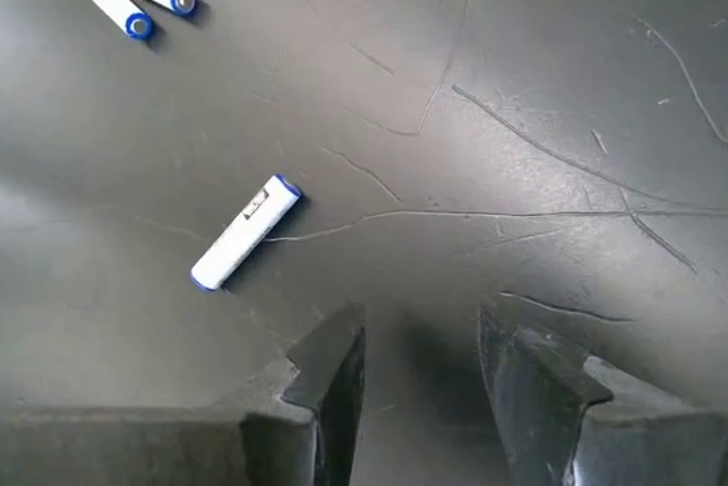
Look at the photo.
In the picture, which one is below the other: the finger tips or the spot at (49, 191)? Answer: In the picture, the finger tips are below the spot at (49, 191).
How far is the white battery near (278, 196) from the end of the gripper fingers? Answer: The gap is 5.7 centimetres.
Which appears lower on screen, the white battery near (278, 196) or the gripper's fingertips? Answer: In the image, the gripper's fingertips appear lower than the white battery near (278, 196).
